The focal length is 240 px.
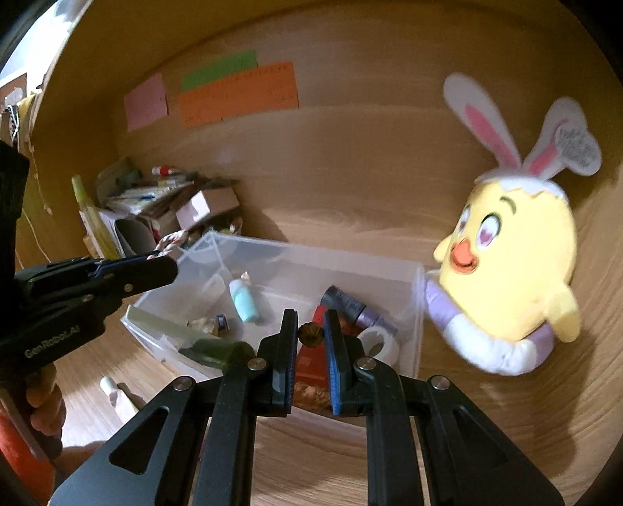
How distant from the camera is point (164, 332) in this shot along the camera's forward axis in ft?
0.637

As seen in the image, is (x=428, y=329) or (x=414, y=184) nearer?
(x=428, y=329)

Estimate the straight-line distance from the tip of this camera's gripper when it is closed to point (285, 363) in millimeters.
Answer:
51

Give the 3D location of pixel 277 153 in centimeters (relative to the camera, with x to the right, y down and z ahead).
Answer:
(-4.0, -14.0, 29.9)

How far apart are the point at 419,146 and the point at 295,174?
0.165 metres

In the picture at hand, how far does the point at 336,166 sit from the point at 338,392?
267 mm

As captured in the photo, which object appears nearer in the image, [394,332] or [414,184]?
[394,332]

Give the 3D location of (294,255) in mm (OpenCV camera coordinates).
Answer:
(-13, -2, 262)

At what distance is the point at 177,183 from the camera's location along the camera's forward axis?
0.332m

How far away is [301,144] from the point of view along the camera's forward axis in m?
0.281

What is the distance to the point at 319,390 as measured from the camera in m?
0.171

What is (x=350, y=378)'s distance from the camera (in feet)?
0.238

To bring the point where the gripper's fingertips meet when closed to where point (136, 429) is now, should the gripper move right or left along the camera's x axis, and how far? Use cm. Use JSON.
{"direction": "left", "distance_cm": 4.9}

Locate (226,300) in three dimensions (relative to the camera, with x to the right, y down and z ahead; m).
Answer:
(-0.106, 0.056, 0.303)

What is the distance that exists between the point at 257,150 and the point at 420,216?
23.5 centimetres

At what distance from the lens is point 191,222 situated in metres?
0.322

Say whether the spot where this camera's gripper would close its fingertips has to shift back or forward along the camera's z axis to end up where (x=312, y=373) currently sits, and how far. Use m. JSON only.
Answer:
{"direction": "forward", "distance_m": 0.057}

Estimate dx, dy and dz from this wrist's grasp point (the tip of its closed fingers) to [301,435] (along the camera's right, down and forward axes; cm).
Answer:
(-0.6, 11.5, 3.6)

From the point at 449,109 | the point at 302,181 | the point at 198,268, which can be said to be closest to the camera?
the point at 449,109

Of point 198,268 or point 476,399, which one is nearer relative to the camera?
point 476,399

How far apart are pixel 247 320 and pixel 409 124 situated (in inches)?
11.24

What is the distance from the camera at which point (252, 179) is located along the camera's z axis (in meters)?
0.337

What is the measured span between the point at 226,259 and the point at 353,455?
10.86 inches

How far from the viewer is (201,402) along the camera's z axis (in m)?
0.061

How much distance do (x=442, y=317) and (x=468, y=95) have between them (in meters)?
0.210

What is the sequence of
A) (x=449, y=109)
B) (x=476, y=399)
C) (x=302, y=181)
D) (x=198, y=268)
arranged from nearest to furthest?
(x=476, y=399), (x=449, y=109), (x=198, y=268), (x=302, y=181)

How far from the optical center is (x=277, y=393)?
0.224 feet
